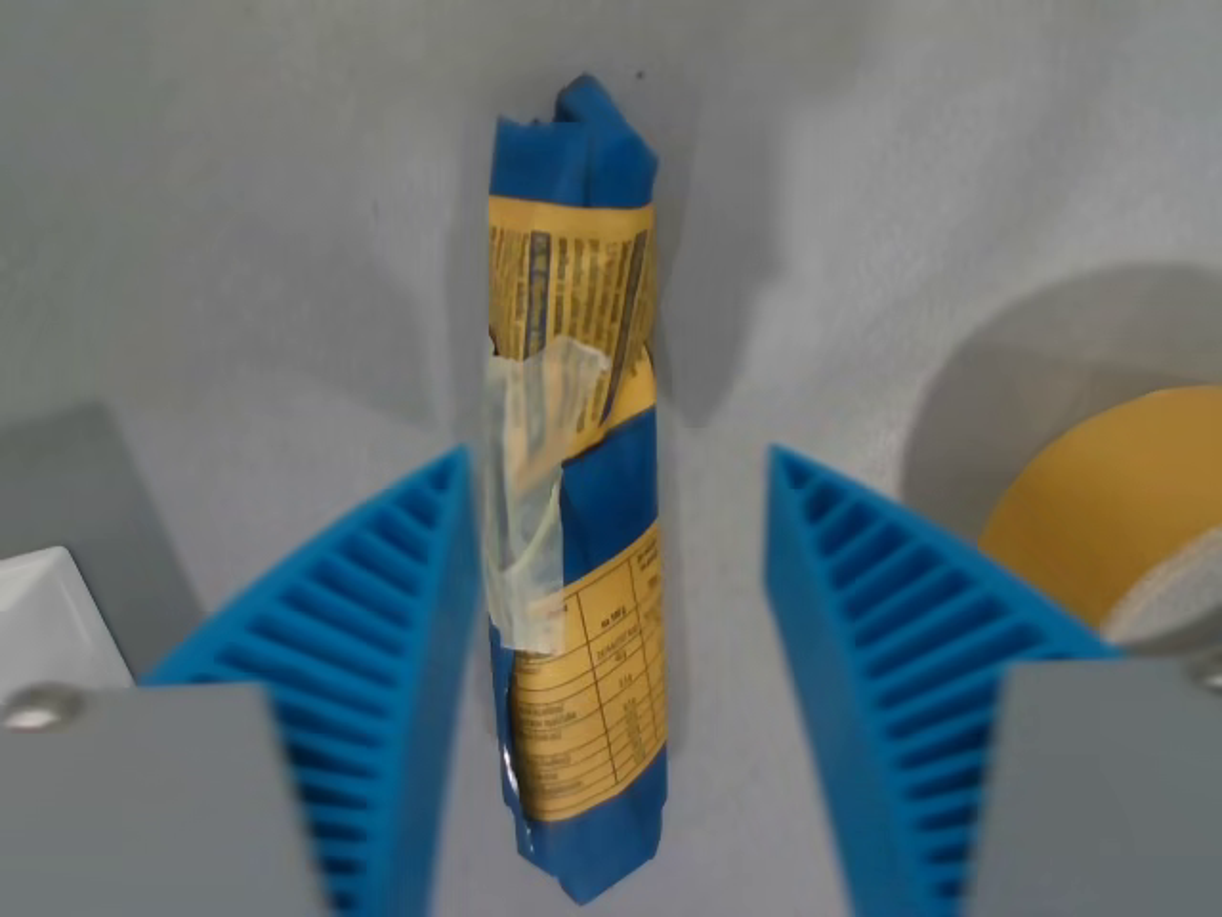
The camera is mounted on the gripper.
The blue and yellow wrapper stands 3.6 centimeters high.
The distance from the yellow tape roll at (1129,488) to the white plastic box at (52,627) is 20.3 centimeters.
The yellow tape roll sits 20.4 centimeters from the camera.
